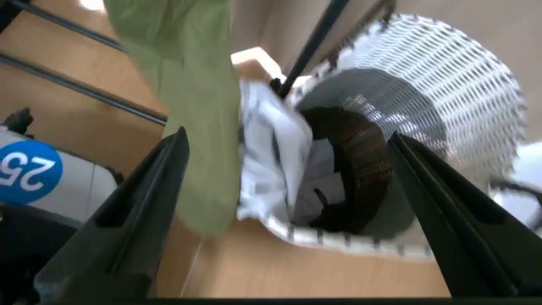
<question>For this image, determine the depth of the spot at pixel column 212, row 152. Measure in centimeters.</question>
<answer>Approximately 28.2cm</answer>
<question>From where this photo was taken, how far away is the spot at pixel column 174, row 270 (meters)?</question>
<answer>Approximately 0.640m</answer>
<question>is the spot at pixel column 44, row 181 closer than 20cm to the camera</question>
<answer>No</answer>
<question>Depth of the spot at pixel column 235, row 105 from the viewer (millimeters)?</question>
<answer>Approximately 258mm</answer>
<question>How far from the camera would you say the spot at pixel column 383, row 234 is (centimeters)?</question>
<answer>Approximately 53.6cm</answer>
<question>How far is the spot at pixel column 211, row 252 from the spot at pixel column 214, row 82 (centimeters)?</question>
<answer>Approximately 53.4cm</answer>
